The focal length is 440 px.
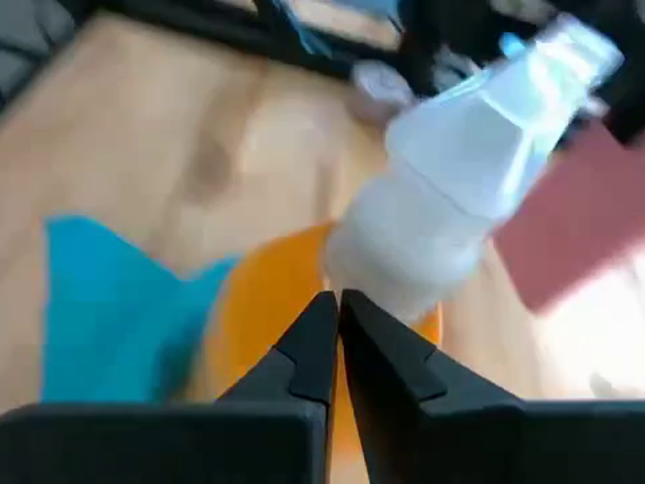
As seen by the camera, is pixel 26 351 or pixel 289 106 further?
pixel 289 106

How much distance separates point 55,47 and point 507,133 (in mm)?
483

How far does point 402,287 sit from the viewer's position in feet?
0.403

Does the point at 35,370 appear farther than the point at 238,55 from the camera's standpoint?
No

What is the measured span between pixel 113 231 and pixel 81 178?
61 millimetres

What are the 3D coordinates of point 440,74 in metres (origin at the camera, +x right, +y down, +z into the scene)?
(0.136, -0.194, 0.509)

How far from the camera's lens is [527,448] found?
35 millimetres

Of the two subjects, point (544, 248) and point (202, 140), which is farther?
point (202, 140)

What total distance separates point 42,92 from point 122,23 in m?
0.144

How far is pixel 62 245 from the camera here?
310mm

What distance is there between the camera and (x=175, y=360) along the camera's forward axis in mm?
282

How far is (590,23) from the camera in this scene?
0.220 meters

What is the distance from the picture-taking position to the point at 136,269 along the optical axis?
31.4cm

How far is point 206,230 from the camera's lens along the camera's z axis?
0.349 meters

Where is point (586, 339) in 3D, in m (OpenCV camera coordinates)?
(0.230, 0.085, 0.384)

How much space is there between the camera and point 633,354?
1.270 feet

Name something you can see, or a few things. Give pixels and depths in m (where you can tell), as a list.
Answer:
- turquoise microfiber cloth (110, 316): 0.290 m
- upright orange spray bottle (285, 303)
